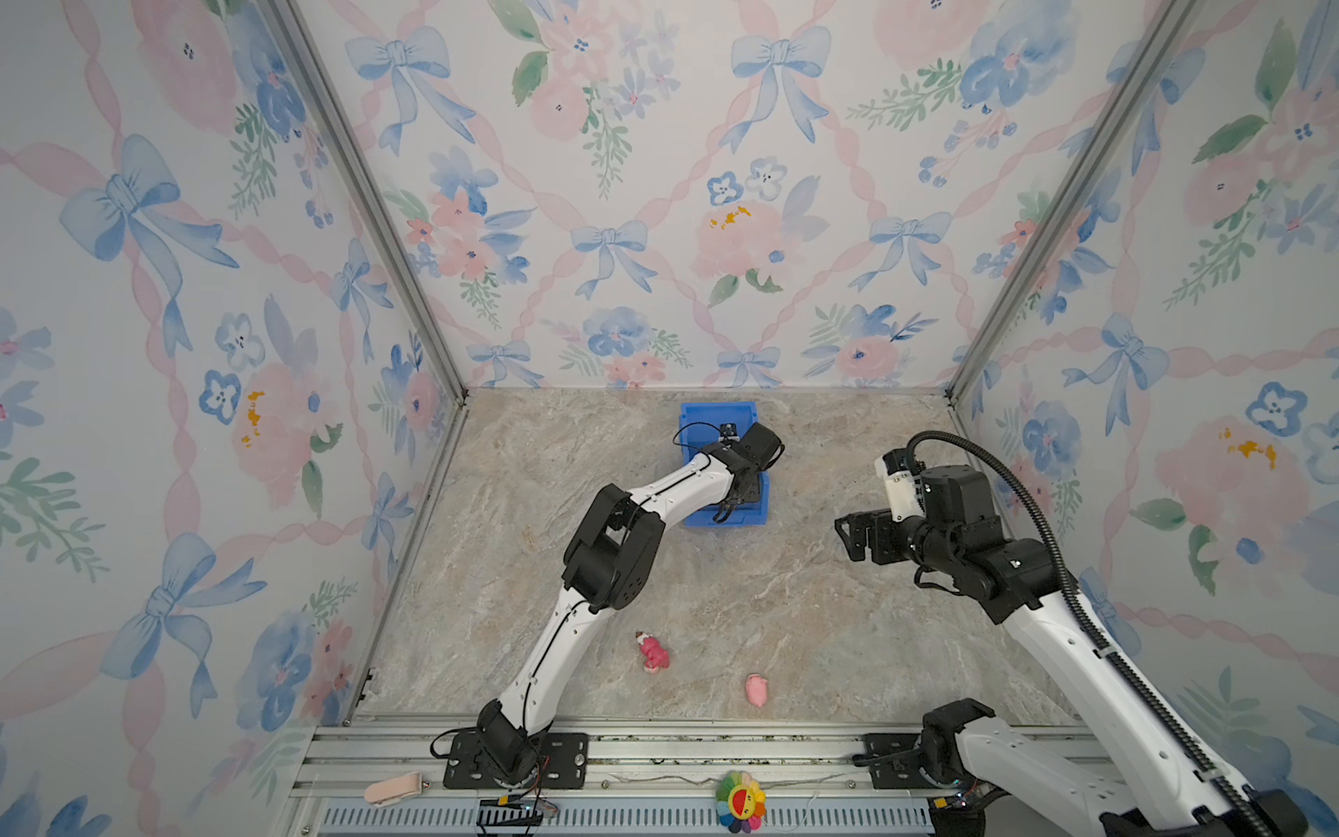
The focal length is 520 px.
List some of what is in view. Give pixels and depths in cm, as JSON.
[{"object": "pink strawberry toy", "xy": [654, 657], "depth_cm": 81.8}, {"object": "pink pig toy", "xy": [757, 686], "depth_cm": 80.8}]
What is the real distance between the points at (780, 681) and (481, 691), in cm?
47.3
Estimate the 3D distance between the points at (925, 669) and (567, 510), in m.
0.686
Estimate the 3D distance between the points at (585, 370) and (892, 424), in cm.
71.1
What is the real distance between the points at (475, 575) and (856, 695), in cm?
67.8
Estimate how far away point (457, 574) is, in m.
0.941
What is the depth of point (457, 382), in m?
1.223
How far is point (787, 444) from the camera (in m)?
1.131
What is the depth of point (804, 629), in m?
0.880
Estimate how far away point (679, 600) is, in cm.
91.3
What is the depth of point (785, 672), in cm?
84.1
